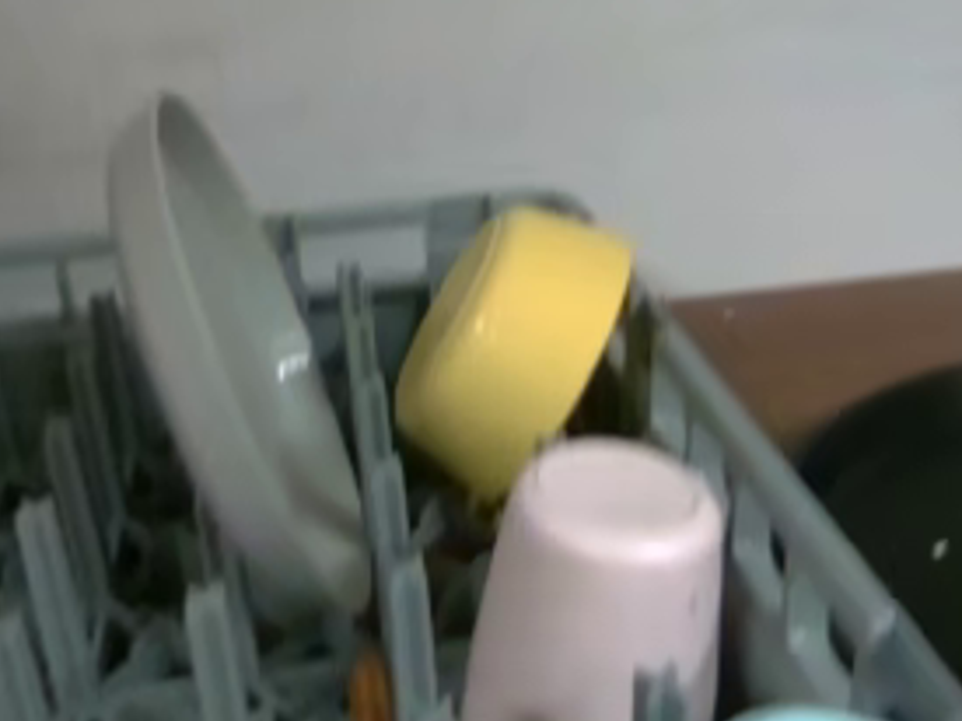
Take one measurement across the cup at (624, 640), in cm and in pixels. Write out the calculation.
Actual size: about 6.3 cm
Edges: (478, 619), (713, 653)
Apparent size = sqrt((713 - 478)^2 + (653 - 619)^2) = 237 px
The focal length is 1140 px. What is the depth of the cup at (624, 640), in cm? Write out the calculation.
Distance = focal length * actual size / apparent size = 1140 * 6.3 / 237 = 30.3 cm
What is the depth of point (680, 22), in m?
0.608
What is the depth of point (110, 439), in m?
0.506
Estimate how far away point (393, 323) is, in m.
0.562
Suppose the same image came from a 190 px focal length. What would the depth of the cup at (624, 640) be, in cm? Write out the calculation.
Distance = focal length * actual size / apparent size = 190 * 6.3 / 237 = 5.1 cm
